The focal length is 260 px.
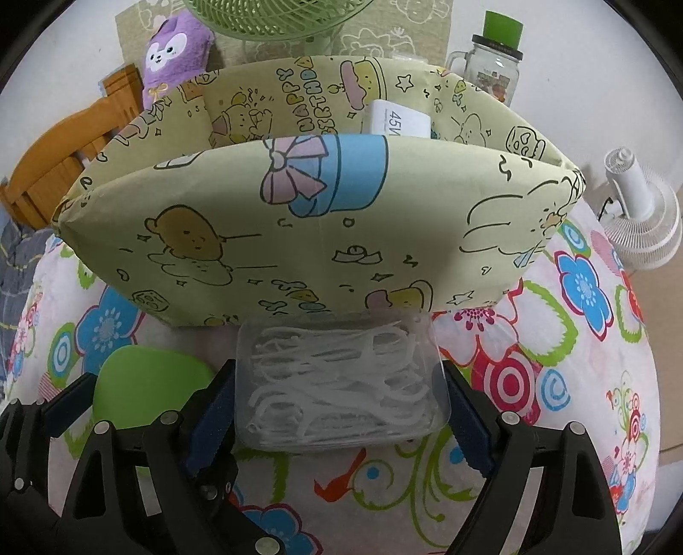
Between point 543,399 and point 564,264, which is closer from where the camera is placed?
point 543,399

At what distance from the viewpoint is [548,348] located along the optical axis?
12.6cm

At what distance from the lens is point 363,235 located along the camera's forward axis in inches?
2.84

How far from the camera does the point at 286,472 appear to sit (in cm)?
9.8

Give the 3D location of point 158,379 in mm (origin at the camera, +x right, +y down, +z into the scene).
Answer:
(-97, 47, 111)

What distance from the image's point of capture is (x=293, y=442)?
91 mm

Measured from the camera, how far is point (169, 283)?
8.6 centimetres

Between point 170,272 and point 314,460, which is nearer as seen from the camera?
point 170,272

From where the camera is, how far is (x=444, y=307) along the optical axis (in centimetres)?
12.4

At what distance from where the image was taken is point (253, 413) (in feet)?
0.313

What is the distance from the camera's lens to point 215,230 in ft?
0.206

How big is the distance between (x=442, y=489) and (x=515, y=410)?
5.8cm

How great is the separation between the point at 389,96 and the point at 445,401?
7.79 inches

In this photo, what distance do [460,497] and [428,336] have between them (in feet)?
0.281

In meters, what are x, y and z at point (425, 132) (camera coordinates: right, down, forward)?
(0.059, -0.110, 0.150)

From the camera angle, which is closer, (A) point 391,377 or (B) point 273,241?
(B) point 273,241

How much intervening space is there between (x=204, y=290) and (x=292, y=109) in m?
0.148

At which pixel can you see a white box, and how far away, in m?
(399, 119), 0.145 m
